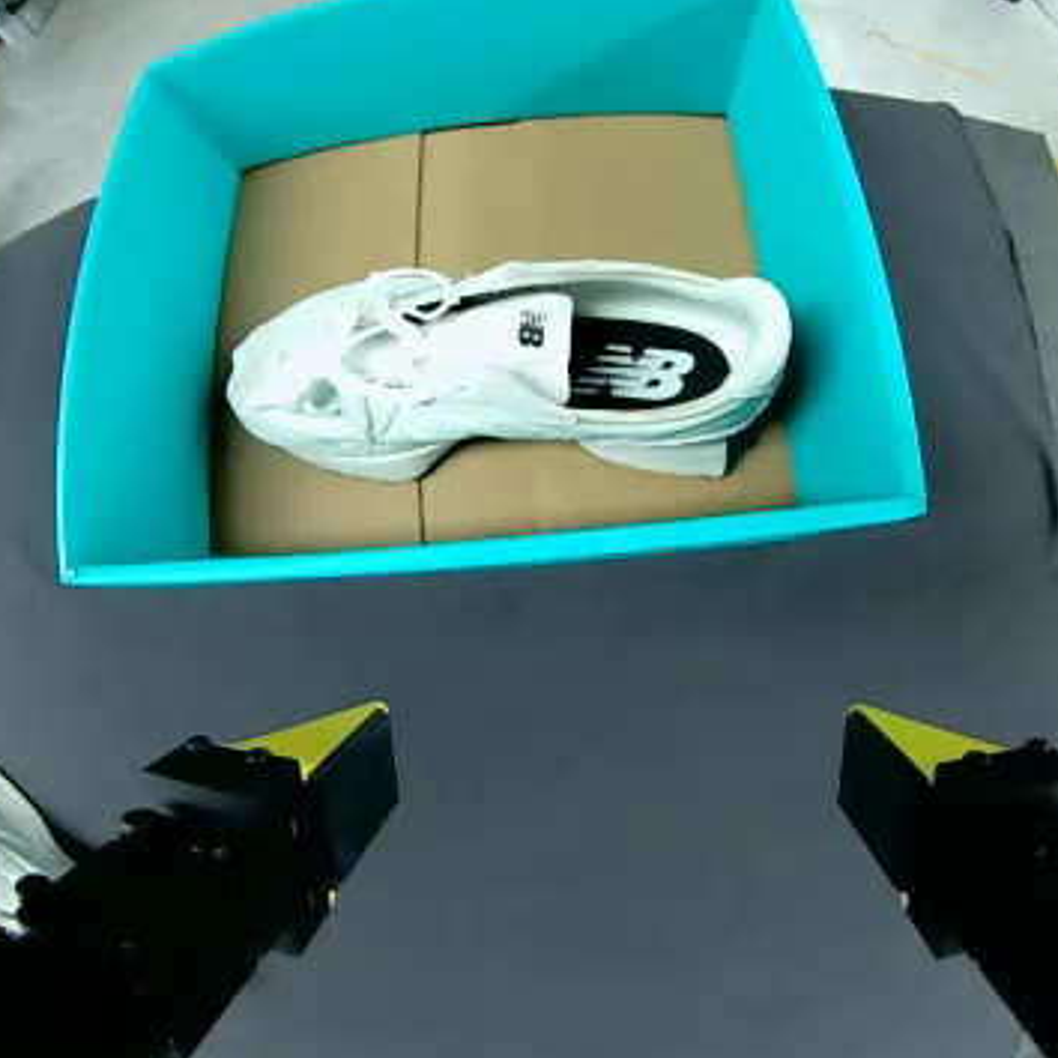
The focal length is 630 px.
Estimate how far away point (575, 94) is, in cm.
34.9
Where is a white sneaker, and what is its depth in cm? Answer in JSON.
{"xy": [644, 363], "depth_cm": 30.4}
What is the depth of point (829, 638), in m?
0.348
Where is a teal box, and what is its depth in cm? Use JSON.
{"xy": [590, 37], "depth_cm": 29.6}
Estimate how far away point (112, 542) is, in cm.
23.3
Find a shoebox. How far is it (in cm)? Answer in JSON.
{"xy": [617, 109], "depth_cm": 36.8}
